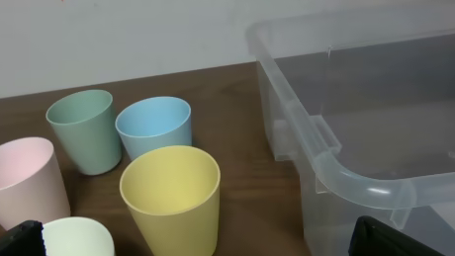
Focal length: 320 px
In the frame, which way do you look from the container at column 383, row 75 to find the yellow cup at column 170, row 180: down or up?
down

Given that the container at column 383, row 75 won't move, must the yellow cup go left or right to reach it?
right

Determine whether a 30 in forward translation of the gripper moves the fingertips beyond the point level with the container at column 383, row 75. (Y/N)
Y.

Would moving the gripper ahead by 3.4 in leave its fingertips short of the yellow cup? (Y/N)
Y.

